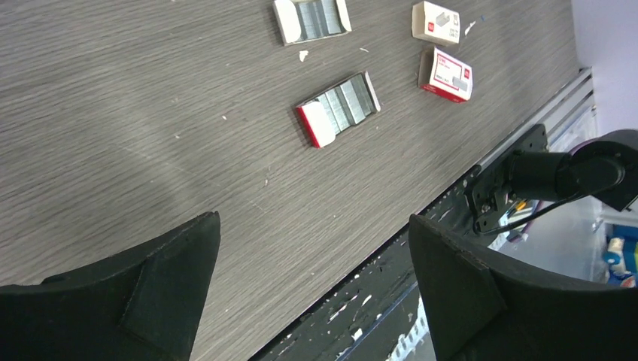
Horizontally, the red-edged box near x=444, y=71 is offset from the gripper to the right.
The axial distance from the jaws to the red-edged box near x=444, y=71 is 217 millimeters.
